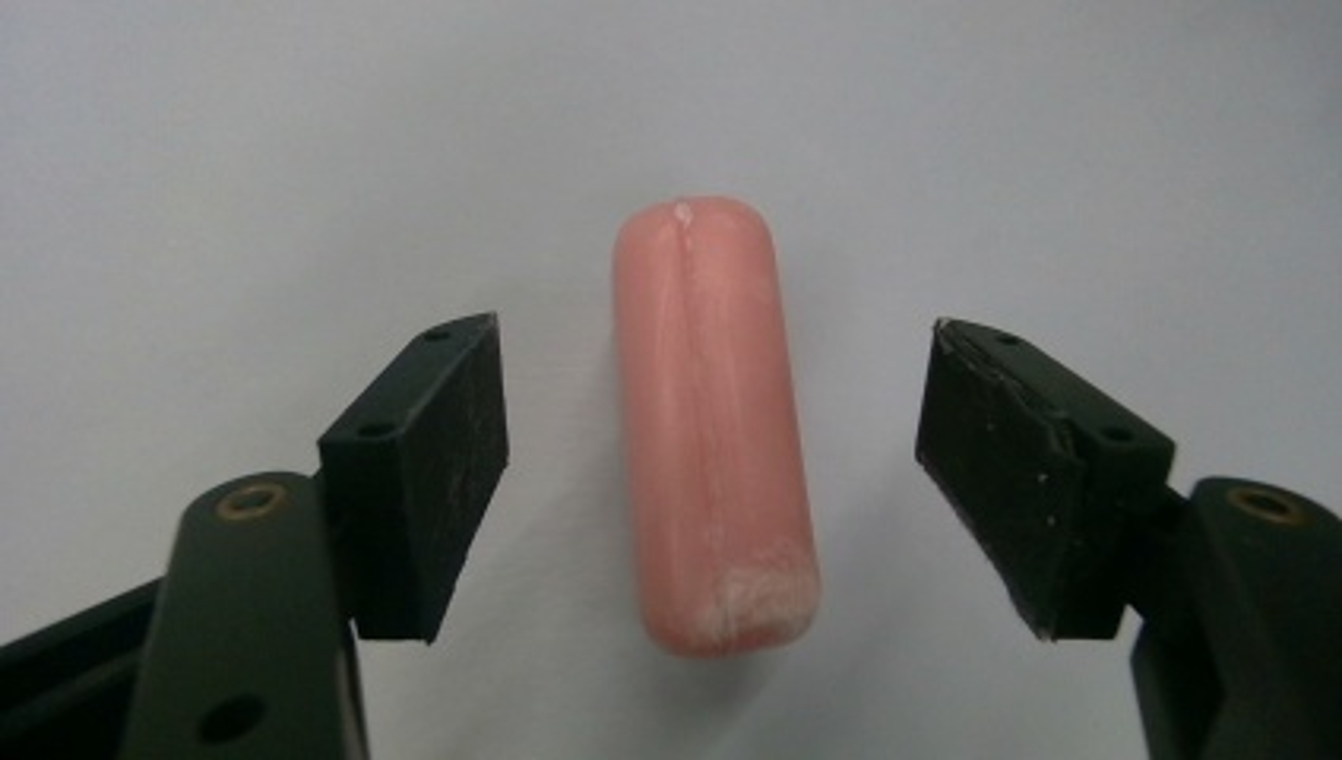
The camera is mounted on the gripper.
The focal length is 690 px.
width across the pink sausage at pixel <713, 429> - 2.8 cm
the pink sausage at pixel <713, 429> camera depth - 11.0 cm
